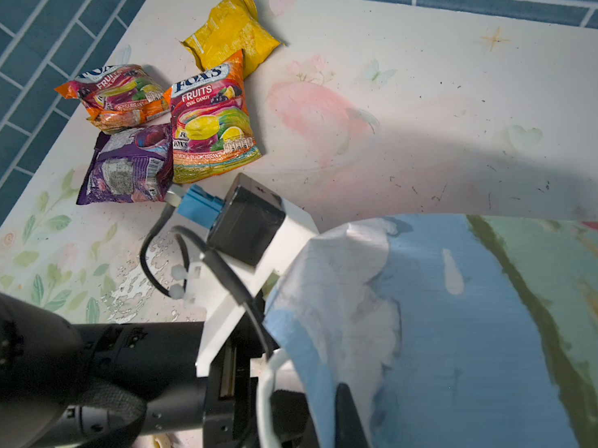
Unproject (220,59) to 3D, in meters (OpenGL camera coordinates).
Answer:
(-0.111, 0.224, -0.432)

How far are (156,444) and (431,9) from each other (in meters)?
0.620

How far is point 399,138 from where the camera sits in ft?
1.112

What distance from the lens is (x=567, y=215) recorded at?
251 millimetres

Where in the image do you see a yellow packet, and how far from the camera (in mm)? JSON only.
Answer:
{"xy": [231, 33], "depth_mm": 423}

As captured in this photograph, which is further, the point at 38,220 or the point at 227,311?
the point at 38,220

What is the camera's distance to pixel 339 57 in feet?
1.341

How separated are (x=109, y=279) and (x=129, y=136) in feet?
0.632

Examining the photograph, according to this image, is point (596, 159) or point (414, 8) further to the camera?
point (414, 8)

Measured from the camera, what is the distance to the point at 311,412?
0.069m

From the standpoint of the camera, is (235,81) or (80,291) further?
(80,291)

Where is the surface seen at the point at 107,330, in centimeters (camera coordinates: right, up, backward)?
(-10.9, -5.8, -16.9)

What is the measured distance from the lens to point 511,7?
34.7cm

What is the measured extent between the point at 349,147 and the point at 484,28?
0.228 m

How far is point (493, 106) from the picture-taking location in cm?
31.1

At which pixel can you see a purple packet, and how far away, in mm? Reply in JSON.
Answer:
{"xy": [127, 164], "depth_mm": 405}

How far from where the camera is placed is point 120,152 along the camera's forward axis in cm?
41.7

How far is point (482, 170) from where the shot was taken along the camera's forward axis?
293mm

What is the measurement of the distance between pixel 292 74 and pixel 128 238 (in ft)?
1.090
